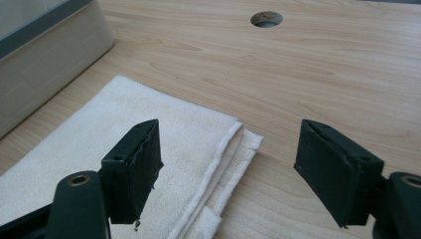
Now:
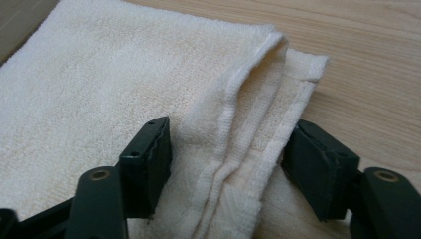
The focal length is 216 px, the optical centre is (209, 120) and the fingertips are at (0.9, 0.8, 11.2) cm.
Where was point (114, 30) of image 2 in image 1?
[145, 105]
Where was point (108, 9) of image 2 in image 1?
[143, 93]
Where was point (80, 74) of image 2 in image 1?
[120, 130]
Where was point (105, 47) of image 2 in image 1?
[137, 115]
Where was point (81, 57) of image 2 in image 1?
[122, 120]
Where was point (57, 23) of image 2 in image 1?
[109, 96]
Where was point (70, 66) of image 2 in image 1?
[115, 125]
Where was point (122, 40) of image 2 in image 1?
[148, 112]
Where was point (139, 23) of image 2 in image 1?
[161, 104]
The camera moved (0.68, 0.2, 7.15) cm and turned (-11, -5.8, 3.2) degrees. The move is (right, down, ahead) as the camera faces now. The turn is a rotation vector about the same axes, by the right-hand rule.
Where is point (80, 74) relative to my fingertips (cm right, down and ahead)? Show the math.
Match in image 1: (120, 130)
Lens distortion: small
Without the rotation = (120, 130) rotated by (11, 5.8, -3.2) degrees = (144, 93)
Parallax in x = 144 - 80 = 64 px
Pixels from centre = 144 - 209 = -65 px
Depth = (focal length × move right - pixels from centre × move ahead) / parallax = (216 × 0.68 - (-65) × 7.15) / 64 = (146.88 - (-464.75)) / 64 = 611.63 / 64 = 9.6 cm
Right of the camera = (x - centre x) × depth / focal length = (80 - 209) × 9.6 / 216 = -5.7 cm
Down from the camera = (y - centre y) × depth / focal length = (74 - 120) × 9.6 / 216 = -2.0 cm
From the fingertips = (right, down, depth) - fingertips = (-5.7, -2.0, 9.6) - (0.9, 0.8, 11.2) = (-6.6, -2.8, -1.6) cm
Between the fingers? no
